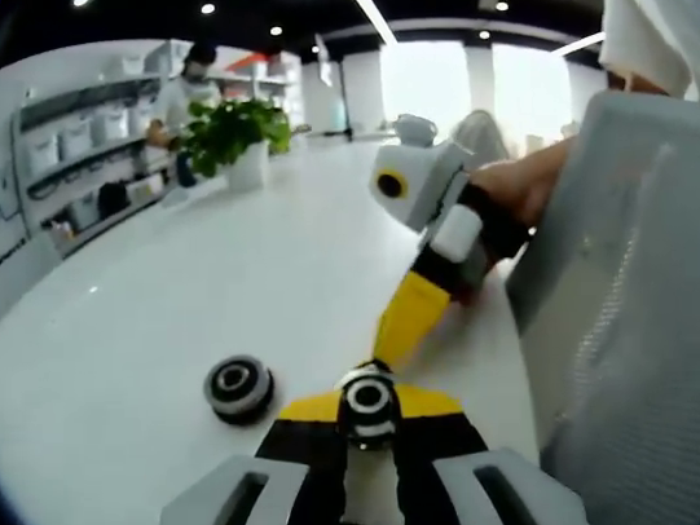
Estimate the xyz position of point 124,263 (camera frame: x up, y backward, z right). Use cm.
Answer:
(0.0, -39.7, -43.1)

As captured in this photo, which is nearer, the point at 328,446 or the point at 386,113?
the point at 328,446

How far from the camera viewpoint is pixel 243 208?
1.828 feet

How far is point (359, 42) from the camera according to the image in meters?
4.020

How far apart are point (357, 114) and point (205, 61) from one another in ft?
13.419

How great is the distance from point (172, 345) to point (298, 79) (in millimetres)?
5069

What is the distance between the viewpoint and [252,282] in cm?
27.1

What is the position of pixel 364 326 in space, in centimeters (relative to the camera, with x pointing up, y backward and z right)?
(-4.6, -19.4, 1.0)

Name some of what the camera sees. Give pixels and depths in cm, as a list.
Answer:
- person (192, 76): 111.4 cm

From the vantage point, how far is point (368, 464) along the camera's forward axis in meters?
0.104

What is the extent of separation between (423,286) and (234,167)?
0.750 meters

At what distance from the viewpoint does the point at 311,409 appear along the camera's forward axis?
0.308ft

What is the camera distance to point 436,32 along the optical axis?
341.9 cm

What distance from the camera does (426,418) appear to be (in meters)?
0.081

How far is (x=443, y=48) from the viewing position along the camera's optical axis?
12.067 feet

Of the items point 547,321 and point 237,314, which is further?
point 237,314

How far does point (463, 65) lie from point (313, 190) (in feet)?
16.651

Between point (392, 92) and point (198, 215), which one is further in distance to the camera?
point (392, 92)
